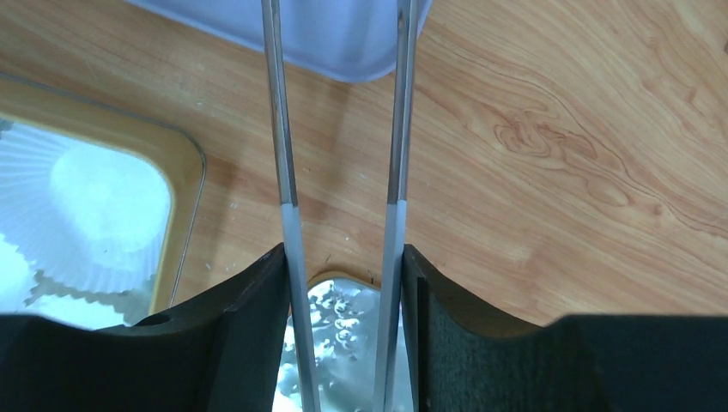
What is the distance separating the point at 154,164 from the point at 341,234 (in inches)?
4.54

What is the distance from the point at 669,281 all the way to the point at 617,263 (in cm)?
6.4

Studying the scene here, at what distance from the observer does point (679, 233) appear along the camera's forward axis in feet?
0.954

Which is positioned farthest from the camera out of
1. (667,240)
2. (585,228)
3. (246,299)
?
(667,240)

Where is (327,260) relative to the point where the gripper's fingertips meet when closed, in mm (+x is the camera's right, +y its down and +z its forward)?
(-15, 16, 80)

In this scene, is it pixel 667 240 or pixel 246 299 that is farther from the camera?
pixel 667 240

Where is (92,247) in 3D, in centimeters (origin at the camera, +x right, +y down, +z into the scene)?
(-13.3, 2.2, 18.1)

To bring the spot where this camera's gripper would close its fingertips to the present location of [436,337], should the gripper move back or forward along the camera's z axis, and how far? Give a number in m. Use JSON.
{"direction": "back", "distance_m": 0.073}

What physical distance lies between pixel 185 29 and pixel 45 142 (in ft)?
0.260

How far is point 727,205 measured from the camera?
292 millimetres

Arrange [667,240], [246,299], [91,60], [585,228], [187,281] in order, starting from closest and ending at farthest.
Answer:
[246,299], [91,60], [187,281], [585,228], [667,240]

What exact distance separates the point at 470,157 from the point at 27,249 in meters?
0.231

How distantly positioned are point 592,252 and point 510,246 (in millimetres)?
74

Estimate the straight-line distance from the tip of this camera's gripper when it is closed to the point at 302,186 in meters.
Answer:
0.074

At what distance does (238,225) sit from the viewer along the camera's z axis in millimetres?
210

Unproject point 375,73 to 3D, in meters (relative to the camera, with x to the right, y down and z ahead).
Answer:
(0.008, -0.068, 0.192)

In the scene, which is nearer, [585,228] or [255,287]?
[255,287]

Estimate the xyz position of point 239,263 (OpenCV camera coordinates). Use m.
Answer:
(-0.071, 0.036, 0.218)

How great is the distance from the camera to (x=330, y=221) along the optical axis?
22.1cm

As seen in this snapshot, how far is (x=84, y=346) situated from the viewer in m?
0.041

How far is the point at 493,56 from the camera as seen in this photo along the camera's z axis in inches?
8.23

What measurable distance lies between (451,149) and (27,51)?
214 mm

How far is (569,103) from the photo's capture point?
23.0 centimetres

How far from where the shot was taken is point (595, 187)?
0.256 m

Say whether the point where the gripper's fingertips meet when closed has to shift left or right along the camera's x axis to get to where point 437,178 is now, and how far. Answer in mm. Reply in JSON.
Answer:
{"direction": "right", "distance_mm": 53}

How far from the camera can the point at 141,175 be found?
0.600 feet

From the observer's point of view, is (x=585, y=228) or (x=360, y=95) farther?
(x=585, y=228)
